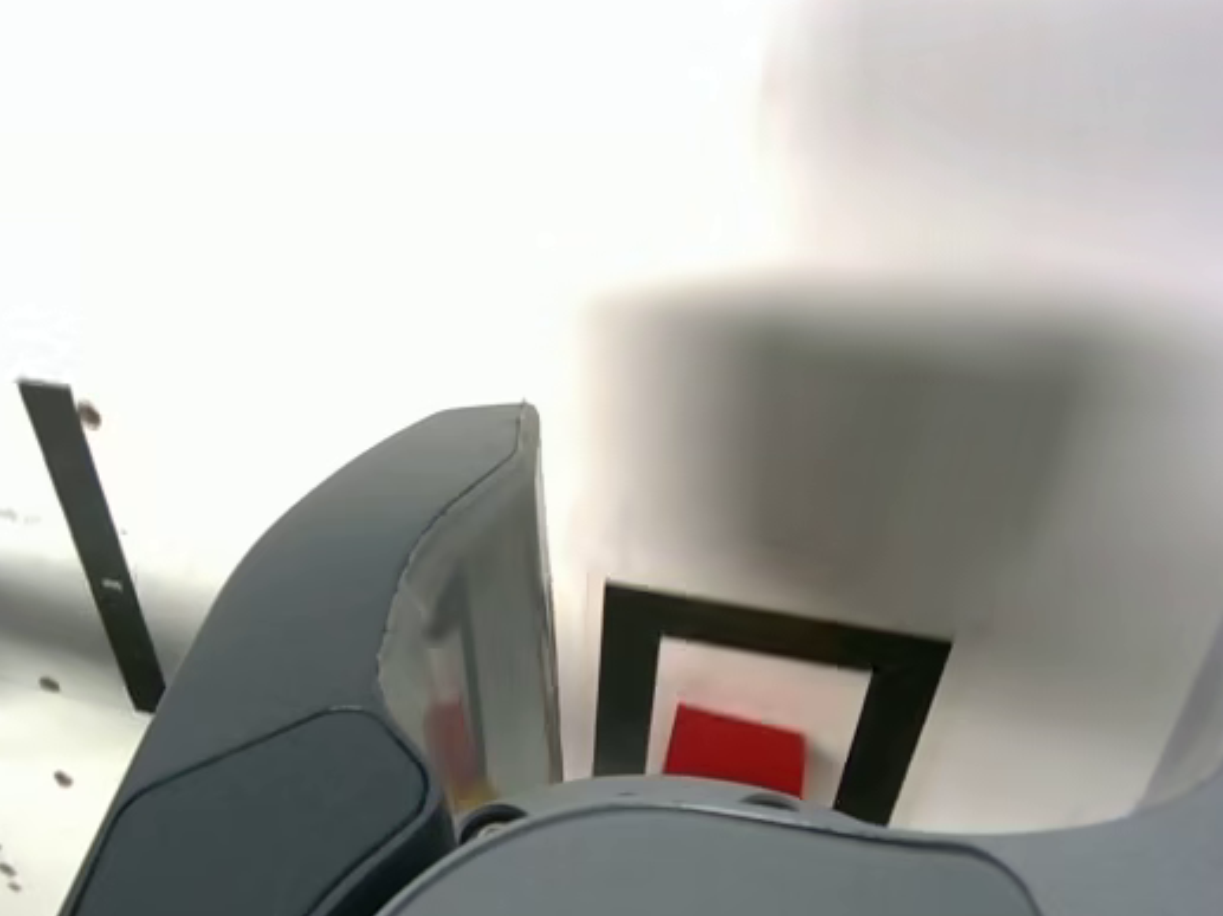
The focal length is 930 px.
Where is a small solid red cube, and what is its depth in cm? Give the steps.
Location: (720, 746)
Opposite edges: (673, 738), (806, 762)
Apparent span = √((806 - 673)² + (762 - 738)²) = 135 px
Physical span ≈ 4.1 cm
Distance = focal length × physical span / apparent span = 930 × 4.1 / 135 = 28.2 cm
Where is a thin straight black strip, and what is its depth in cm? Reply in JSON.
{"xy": [48, 401], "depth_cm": 29.2}
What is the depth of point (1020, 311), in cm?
20.1
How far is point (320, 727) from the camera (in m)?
0.07
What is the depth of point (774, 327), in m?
0.22
